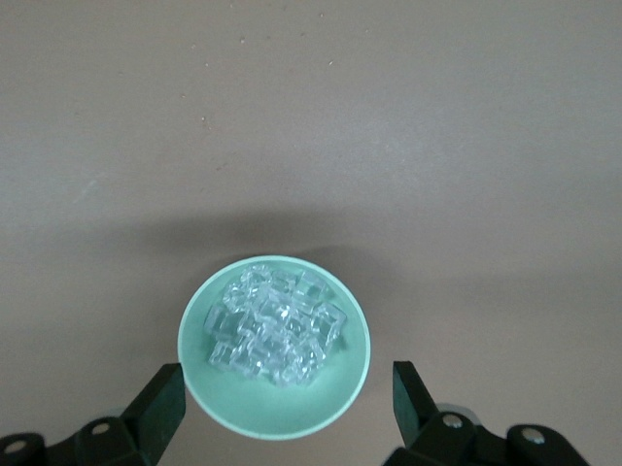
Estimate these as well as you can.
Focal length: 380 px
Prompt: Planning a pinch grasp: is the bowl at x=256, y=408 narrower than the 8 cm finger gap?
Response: No

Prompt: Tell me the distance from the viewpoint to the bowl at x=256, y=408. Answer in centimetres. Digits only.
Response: 29.2

